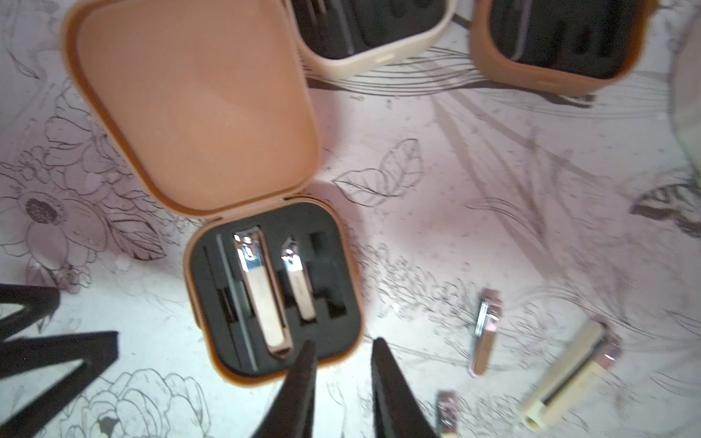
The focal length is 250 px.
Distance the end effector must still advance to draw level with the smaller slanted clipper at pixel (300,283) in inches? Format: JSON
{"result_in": 2.6}
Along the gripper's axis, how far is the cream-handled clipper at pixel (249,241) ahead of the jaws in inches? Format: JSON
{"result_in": 2.9}
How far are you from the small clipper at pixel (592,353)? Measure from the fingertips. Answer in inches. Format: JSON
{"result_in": 7.5}
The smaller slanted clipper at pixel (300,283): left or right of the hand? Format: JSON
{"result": "left"}
